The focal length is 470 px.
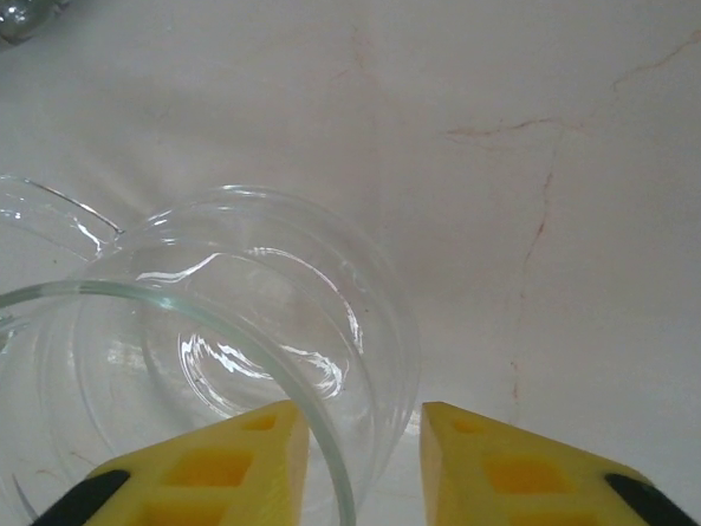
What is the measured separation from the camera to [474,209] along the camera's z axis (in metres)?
0.154

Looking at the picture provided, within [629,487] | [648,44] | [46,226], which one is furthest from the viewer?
[46,226]

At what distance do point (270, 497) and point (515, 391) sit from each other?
12.1 cm

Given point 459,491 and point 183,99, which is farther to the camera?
point 183,99

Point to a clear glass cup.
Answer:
(219,330)

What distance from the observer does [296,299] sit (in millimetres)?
161

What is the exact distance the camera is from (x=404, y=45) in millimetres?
149

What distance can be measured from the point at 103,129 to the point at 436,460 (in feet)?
0.496

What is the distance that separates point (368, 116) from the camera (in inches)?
6.01

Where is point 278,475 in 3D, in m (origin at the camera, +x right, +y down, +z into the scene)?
(-0.010, 0.030, 0.067)

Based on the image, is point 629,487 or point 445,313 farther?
point 445,313

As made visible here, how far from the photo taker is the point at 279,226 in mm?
159

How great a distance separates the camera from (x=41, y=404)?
6.82 inches

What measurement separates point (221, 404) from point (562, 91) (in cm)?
15.8

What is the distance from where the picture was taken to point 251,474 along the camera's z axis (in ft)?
0.211

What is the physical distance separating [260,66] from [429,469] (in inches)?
5.16

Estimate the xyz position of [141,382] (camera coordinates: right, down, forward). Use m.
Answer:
(-0.075, 0.043, 0.168)

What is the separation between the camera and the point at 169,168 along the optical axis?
16.0 centimetres
